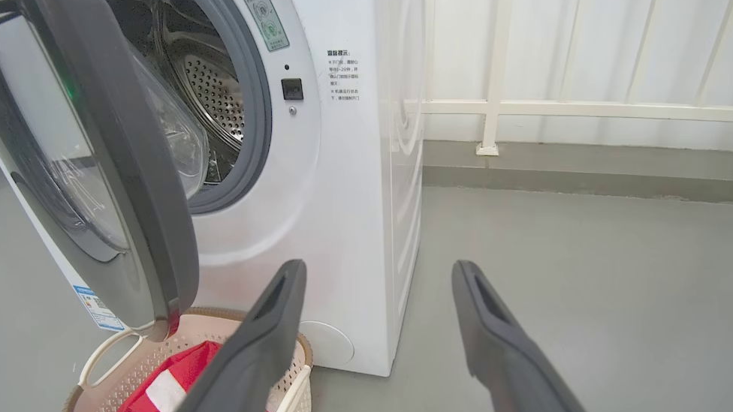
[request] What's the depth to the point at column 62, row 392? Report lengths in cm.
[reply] 61.8 cm
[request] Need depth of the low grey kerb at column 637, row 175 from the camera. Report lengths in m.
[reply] 1.100 m
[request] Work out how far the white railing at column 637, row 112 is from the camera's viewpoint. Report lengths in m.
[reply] 1.082 m
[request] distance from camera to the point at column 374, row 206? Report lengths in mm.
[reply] 424 mm
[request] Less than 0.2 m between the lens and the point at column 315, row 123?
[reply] no
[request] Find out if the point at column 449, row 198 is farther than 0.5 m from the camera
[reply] yes
